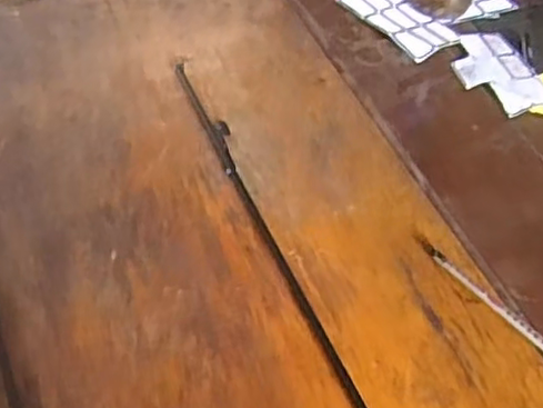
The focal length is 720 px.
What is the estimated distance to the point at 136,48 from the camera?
1.129 metres

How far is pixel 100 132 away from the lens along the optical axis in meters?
1.014

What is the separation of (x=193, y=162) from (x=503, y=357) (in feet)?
1.532

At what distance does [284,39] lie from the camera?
1.174 meters

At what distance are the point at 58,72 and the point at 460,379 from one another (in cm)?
71.4

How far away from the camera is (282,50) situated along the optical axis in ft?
3.800

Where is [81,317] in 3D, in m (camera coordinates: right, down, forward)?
(-0.214, 0.128, 0.813)

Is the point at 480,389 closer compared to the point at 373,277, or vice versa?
the point at 480,389

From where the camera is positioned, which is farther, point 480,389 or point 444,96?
point 444,96

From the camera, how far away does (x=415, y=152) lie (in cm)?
103.5

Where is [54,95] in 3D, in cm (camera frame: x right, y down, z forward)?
(-31.2, -15.6, 105.1)

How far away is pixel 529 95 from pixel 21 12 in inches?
31.76

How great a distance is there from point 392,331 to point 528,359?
0.508ft

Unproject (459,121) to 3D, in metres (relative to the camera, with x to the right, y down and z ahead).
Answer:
(0.286, -0.125, 1.103)

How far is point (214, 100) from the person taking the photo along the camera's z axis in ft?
3.502

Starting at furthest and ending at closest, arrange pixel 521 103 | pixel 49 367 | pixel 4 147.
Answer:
pixel 521 103 → pixel 4 147 → pixel 49 367

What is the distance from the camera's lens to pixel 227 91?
1.080 m

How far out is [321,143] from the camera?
102.8 cm

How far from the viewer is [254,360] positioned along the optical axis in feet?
2.606

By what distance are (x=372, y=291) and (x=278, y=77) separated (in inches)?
16.00

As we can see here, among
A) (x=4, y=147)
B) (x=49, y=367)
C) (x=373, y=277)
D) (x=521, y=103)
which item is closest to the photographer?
(x=49, y=367)

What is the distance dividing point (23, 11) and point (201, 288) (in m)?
0.599

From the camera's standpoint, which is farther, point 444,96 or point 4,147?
point 444,96
